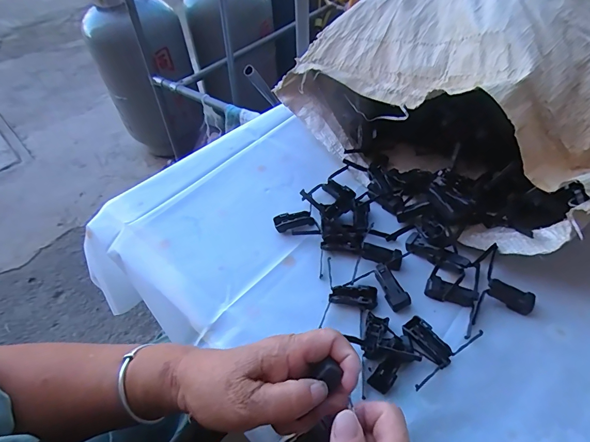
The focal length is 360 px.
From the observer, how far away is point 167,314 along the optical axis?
388mm

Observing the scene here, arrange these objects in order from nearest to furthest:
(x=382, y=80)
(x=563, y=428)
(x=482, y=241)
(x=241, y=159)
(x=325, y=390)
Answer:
(x=325, y=390), (x=563, y=428), (x=482, y=241), (x=382, y=80), (x=241, y=159)

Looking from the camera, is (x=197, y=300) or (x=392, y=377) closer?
(x=392, y=377)

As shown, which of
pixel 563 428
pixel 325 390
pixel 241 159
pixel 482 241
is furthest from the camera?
pixel 241 159

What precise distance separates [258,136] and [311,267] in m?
0.25

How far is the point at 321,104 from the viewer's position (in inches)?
20.90

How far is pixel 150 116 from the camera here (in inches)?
48.58

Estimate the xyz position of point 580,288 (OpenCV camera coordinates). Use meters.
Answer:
(0.288, 0.069, 0.365)

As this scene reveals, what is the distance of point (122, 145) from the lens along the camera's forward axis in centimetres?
140.2

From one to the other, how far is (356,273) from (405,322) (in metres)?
0.07

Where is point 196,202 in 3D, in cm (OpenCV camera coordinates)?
(-13.1, -2.5, 47.9)

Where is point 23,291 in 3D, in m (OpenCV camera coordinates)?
(-0.792, 0.206, 1.053)

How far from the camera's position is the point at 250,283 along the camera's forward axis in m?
0.39

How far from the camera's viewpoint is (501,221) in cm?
39.8

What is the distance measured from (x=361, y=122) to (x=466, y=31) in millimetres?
162

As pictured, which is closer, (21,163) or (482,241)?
(482,241)

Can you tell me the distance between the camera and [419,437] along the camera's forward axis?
28.8 cm

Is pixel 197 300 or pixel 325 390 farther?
pixel 197 300

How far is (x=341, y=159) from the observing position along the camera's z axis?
0.49m

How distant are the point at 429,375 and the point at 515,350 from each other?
0.09 meters

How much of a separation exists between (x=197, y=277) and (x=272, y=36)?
1.04 m

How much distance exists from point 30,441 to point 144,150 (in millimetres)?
1242

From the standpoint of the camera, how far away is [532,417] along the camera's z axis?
11.66 inches
